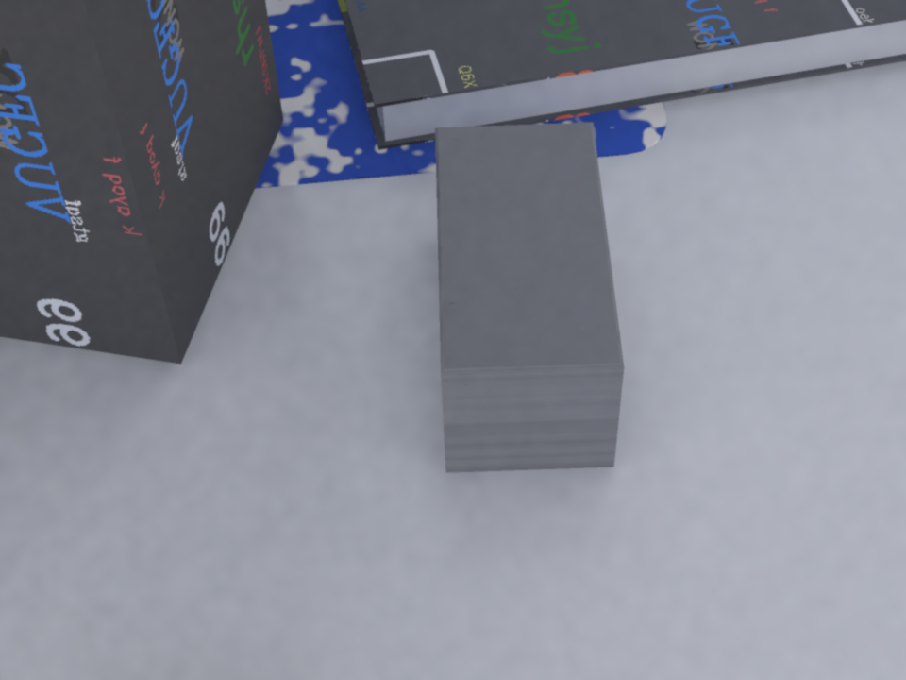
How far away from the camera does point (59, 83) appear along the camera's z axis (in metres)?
0.243

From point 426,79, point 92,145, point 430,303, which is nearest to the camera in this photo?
point 92,145

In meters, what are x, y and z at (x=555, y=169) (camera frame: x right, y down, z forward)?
(0.020, -0.034, 0.287)

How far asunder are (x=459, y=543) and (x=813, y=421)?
0.074m

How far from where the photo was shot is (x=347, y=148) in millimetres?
338

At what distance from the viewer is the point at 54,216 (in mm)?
269

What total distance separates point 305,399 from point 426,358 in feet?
0.085

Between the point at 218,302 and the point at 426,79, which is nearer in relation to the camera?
the point at 218,302

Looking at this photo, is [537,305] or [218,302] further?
[218,302]

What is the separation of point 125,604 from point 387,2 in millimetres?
161

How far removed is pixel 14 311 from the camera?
0.295 m

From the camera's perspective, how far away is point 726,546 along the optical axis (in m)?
0.268

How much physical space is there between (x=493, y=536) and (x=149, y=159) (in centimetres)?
9.3

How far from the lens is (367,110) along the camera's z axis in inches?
13.63

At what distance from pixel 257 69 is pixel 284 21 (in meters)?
0.055

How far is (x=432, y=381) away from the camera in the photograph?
294 mm

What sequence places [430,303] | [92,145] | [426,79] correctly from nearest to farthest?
[92,145] → [430,303] → [426,79]

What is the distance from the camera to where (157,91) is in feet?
0.862

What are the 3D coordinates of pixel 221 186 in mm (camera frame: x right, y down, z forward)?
(-48, -32, 306)

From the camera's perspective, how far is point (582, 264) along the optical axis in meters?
0.271

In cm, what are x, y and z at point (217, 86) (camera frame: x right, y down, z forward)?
(-4.7, -5.1, 29.4)

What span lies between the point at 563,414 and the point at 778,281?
0.070m
